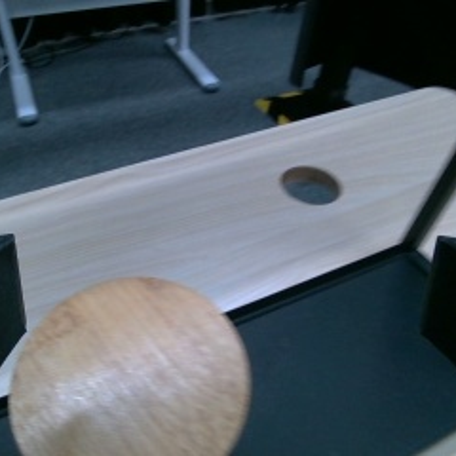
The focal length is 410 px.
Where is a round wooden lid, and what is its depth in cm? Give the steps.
Pixel: (132, 382)
Opposite edges: (18, 366), (247, 366)
Size in pixels = 247 - 18 = 229 px
Physical size ≈ 6.7 cm
Depth = focal length × physical size / size in pixels = 410 × 6.7 / 229 = 12.0 cm
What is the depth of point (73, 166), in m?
1.348
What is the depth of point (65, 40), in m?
1.960
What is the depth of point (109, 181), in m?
0.342
